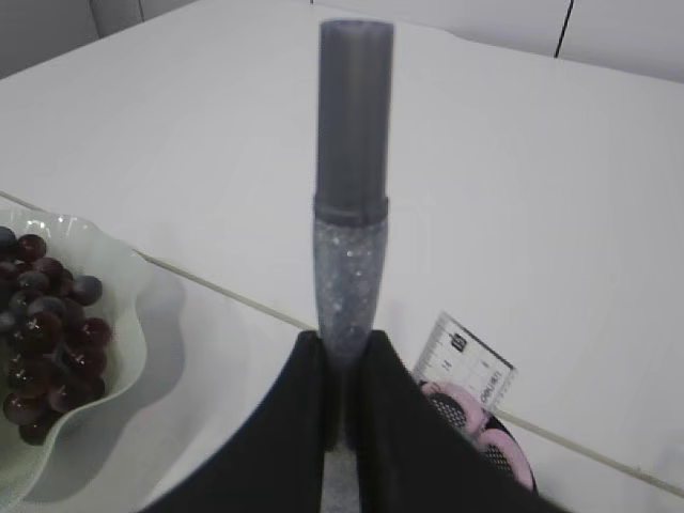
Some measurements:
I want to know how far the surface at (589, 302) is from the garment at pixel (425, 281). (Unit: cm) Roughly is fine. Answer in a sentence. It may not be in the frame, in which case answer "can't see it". can't see it
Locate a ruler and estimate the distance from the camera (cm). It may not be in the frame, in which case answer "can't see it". (465, 362), 17 cm
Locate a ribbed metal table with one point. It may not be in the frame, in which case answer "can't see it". can't see it
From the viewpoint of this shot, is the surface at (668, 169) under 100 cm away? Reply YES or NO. YES.
